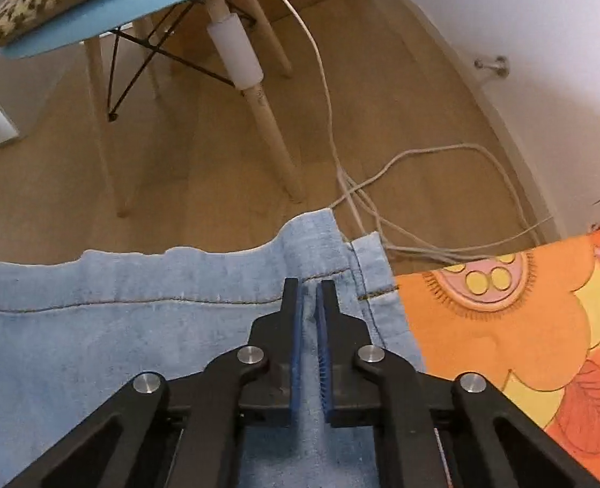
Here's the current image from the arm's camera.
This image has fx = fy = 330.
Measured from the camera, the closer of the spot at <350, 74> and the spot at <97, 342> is the spot at <97, 342>.
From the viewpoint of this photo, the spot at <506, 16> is 45.3 cm away.
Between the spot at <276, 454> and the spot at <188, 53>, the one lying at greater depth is the spot at <188, 53>.
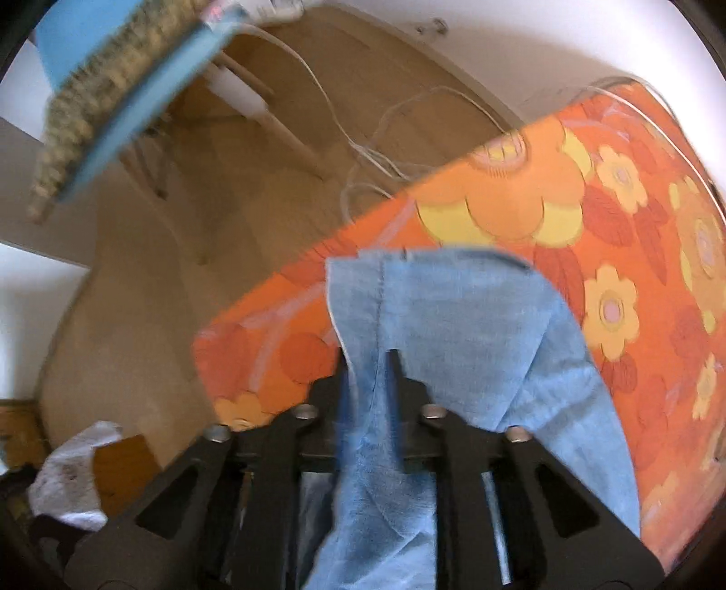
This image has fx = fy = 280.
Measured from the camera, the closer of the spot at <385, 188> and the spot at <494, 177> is the spot at <494, 177>.
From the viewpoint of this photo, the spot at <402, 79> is 58.4 cm away.
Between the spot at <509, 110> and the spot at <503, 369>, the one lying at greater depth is the spot at <509, 110>.
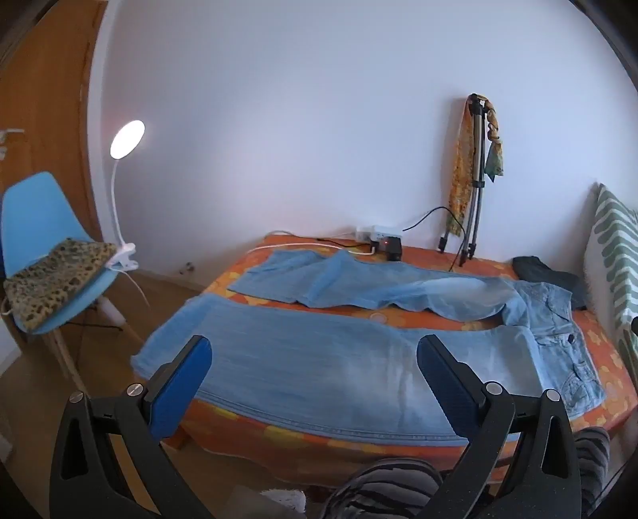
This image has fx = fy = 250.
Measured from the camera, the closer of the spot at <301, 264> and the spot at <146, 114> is the spot at <301, 264>.
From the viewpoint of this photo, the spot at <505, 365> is 29.6 cm away.
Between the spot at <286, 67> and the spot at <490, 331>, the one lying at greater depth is the spot at <286, 67>.
